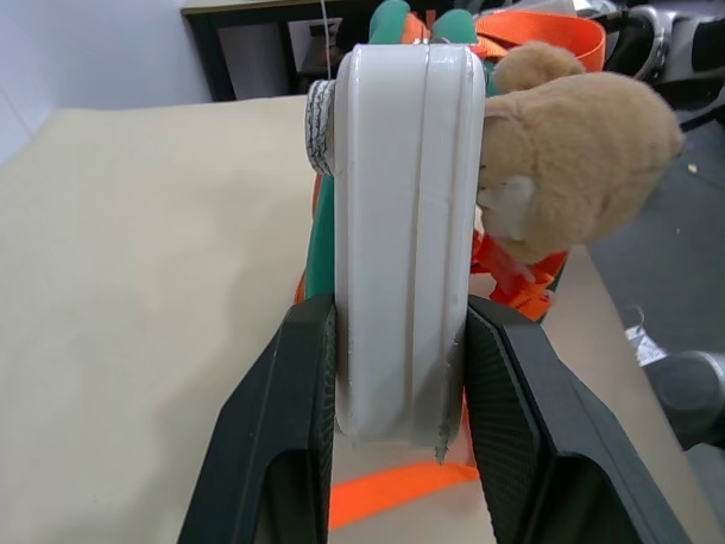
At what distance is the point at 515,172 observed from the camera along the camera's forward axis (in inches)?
7.05

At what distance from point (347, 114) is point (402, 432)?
0.199ft

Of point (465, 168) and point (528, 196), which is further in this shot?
point (528, 196)

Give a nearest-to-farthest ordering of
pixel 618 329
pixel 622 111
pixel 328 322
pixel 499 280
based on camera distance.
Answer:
1. pixel 328 322
2. pixel 622 111
3. pixel 499 280
4. pixel 618 329

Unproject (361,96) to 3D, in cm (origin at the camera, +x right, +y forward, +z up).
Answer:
(0.0, 8.2, 3.1)

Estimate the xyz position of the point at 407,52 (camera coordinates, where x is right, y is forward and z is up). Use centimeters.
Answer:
(0.8, 8.2, 3.9)

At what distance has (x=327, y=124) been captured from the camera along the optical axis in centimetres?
9.4

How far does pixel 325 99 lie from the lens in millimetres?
94

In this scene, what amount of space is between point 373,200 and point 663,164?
0.467ft

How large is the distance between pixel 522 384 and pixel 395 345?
0.027 metres

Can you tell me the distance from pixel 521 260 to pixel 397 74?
0.154m

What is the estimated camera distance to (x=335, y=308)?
0.089 meters

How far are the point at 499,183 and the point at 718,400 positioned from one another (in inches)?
15.29

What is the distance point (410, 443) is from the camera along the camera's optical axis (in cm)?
9.1

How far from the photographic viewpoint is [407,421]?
0.294 feet

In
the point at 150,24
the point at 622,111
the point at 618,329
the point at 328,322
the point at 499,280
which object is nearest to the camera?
the point at 328,322

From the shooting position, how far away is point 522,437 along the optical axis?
0.206ft

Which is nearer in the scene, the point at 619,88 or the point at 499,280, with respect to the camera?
the point at 619,88

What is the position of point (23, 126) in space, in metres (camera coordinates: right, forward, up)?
(-0.458, 0.625, 0.197)

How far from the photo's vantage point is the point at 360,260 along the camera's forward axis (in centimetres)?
8.5

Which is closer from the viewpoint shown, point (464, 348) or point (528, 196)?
point (464, 348)

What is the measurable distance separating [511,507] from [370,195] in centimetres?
5.4

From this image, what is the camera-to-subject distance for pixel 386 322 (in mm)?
85
